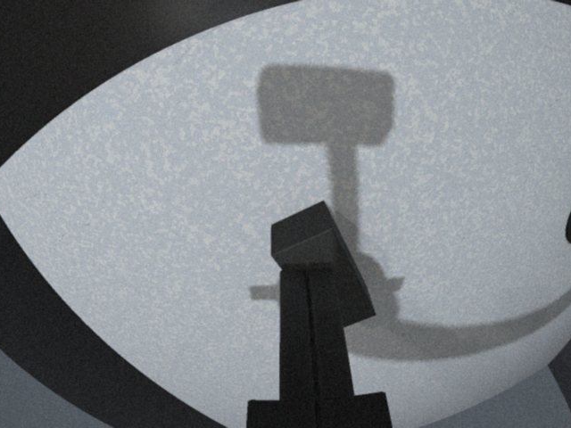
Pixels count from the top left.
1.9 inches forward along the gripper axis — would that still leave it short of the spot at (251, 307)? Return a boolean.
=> false
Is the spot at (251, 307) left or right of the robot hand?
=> left
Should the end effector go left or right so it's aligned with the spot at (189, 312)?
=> left
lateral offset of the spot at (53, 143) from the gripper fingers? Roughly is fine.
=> 6 inches to the left
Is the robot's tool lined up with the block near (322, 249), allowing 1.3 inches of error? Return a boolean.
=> true
